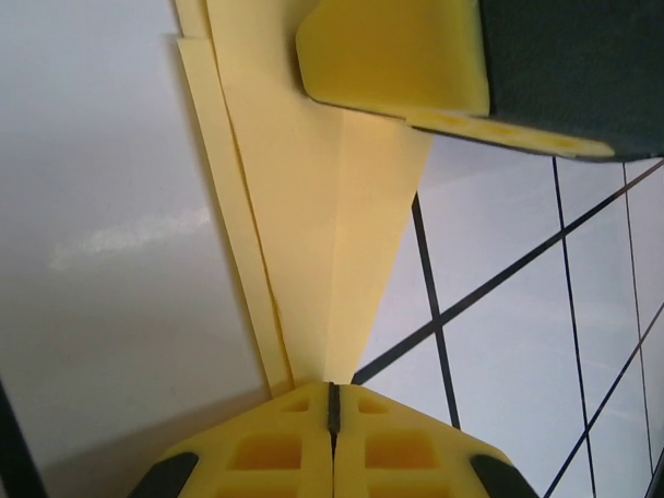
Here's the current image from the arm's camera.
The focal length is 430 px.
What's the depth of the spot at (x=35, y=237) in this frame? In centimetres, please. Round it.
6 centimetres
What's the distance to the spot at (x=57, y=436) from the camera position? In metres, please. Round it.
0.06 metres
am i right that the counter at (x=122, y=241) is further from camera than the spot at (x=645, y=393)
No
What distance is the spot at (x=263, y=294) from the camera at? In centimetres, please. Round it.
9 centimetres
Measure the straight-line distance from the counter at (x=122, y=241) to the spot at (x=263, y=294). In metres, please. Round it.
0.03 metres
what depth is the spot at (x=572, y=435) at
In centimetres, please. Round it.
20 centimetres
